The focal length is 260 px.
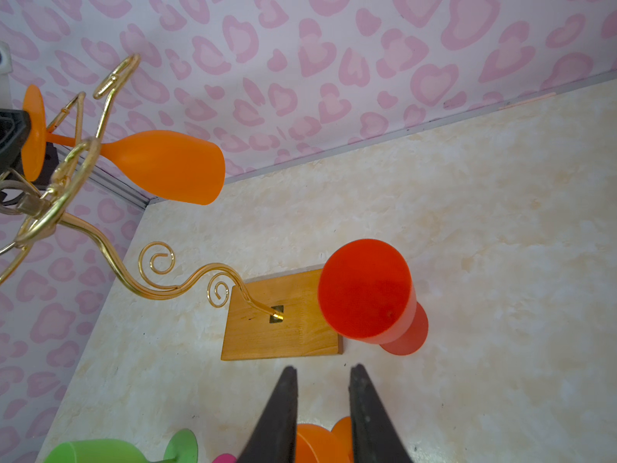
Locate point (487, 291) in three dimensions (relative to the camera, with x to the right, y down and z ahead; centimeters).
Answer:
(22.4, 7.1, 31.3)

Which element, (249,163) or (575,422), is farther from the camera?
(249,163)

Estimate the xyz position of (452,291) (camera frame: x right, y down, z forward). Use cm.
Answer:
(19.0, 7.4, 33.2)

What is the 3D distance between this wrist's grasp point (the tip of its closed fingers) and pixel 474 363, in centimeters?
28.7

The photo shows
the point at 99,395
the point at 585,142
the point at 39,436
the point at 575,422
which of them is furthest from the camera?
the point at 39,436

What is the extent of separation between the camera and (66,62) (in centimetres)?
50.7

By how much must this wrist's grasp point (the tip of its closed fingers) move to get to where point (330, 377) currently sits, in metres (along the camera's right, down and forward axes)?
(0.028, 0.141, 0.266)

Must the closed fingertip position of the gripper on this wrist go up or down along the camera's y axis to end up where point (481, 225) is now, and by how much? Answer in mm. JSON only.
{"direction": "up", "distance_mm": 58}

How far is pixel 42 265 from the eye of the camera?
27.16 inches

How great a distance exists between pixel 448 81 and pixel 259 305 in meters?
0.45

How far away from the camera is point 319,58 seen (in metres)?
0.42

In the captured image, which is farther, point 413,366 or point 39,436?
point 39,436

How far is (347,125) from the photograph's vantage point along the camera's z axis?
20.66 inches

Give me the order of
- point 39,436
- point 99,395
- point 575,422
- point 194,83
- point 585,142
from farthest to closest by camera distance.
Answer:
point 39,436
point 99,395
point 194,83
point 585,142
point 575,422

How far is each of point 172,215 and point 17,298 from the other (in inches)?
14.76

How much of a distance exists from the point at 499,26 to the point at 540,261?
0.30 m

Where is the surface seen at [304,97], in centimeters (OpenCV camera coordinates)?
(-0.7, -23.4, 48.7)

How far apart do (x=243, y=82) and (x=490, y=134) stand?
43.0 cm

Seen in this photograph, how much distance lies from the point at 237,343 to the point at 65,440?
0.48 m

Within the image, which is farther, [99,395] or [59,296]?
[59,296]

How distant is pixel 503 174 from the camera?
1.189ft

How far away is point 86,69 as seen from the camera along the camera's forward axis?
1.690ft

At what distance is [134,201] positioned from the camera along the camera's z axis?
0.87 meters

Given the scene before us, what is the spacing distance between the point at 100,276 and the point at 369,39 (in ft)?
2.95

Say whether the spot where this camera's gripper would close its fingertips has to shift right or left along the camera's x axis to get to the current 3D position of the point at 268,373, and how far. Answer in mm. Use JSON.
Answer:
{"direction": "left", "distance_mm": 65}

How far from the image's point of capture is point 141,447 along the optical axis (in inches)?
18.27

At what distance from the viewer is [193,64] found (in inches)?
18.50
